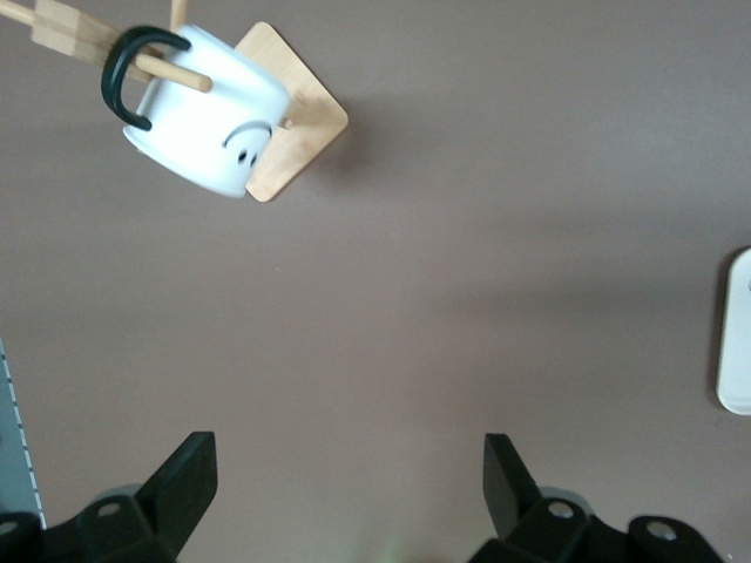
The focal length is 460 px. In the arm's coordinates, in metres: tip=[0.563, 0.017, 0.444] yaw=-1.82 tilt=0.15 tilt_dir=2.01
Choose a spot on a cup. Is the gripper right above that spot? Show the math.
Cup: pixel (203, 115)
Going straight down, the gripper lands at: (410, 271)
Offset right in the image ~ -0.121 m
Offset up in the image ~ 0.150 m
Image right, in the arm's axes = (cos(yaw), sin(yaw)) = (cos(-1.82), sin(-1.82)) = (-0.247, -0.969)
Image up, in the arm's axes = (-sin(yaw), cos(yaw)) = (0.969, -0.247)
Move = offset right * image right + offset up * image up = -0.121 * (-0.247, -0.969) + 0.150 * (0.969, -0.247) = (0.175, 0.080) m
Target = tip + move = (0.563, 0.017) + (0.175, 0.080) = (0.738, 0.097) m
Length of the move = sqrt(0.175**2 + 0.080**2) = 0.192 m
Lined up (within 0.02 m)? 0.192 >= 0.02, so no
